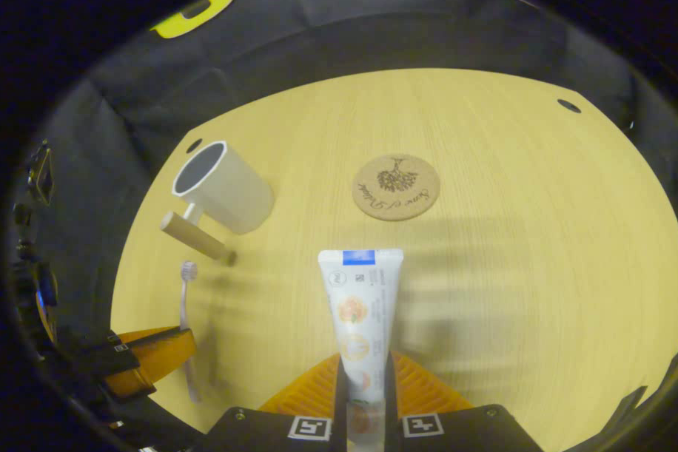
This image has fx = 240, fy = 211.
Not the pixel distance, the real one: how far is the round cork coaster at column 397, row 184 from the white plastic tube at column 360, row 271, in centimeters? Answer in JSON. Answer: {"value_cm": 16.8}
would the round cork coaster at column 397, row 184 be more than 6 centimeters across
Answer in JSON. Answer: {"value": true}
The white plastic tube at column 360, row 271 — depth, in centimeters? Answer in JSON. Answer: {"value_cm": 10.0}
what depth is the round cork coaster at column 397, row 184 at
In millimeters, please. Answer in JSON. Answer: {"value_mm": 236}
